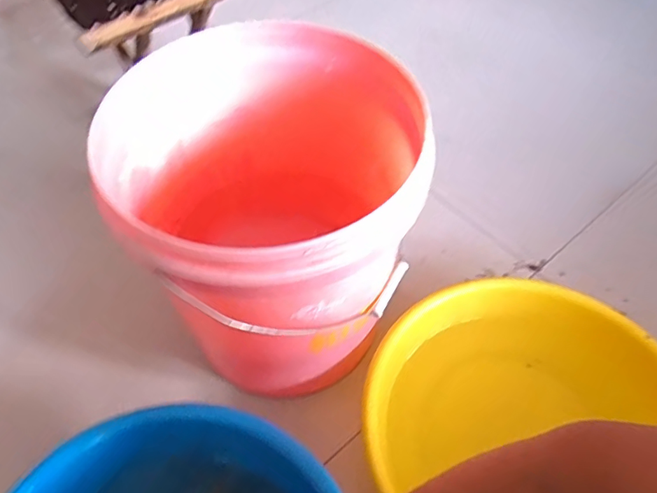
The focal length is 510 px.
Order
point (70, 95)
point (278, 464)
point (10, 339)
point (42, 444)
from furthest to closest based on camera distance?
point (70, 95) > point (10, 339) > point (42, 444) > point (278, 464)

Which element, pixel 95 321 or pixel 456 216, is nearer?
pixel 95 321

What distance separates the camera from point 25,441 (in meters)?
0.65

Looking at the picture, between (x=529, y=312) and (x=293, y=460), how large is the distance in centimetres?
35.4

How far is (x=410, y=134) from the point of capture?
50.3 centimetres

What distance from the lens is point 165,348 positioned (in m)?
0.71

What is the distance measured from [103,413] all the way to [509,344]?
54.7 cm

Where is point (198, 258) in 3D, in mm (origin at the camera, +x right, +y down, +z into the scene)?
(-97, 9, 375)

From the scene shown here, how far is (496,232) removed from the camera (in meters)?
0.83

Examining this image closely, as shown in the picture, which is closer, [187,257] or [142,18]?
[187,257]

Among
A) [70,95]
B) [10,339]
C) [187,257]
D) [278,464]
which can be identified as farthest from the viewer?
[70,95]

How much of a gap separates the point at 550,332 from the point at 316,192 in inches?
13.86

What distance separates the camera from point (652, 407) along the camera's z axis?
24.82 inches

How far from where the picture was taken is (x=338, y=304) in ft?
1.57

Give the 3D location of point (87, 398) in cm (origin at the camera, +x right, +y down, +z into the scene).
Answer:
(-32.9, 20.7, 68.2)

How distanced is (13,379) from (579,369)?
75.9cm

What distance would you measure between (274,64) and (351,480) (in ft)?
1.75

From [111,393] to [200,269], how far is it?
1.333 feet

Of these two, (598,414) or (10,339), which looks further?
(10,339)

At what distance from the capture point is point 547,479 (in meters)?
0.31

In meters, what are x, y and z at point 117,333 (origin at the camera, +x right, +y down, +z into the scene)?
(-0.308, 0.126, 0.731)

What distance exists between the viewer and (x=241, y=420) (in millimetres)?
495

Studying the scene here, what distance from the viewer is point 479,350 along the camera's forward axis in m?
0.69
